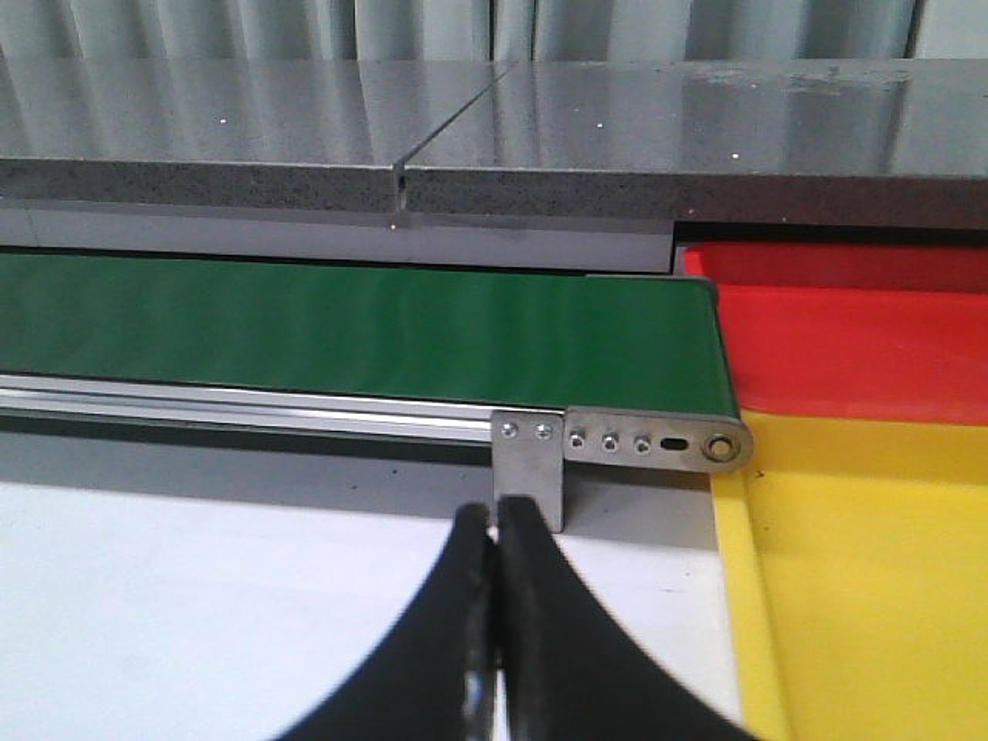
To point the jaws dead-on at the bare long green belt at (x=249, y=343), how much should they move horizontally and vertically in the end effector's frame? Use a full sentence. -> Move the gripper 132 millimetres to the left and 66 millimetres down.
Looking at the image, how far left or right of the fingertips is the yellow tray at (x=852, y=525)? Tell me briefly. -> Should be 168 millimetres to the right.
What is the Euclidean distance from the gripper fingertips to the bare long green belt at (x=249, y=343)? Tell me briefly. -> Close to 318 millimetres.
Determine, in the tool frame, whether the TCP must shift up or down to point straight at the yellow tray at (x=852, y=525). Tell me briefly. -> Shift down.
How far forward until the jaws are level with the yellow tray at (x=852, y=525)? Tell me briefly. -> About 216 millimetres along the axis.
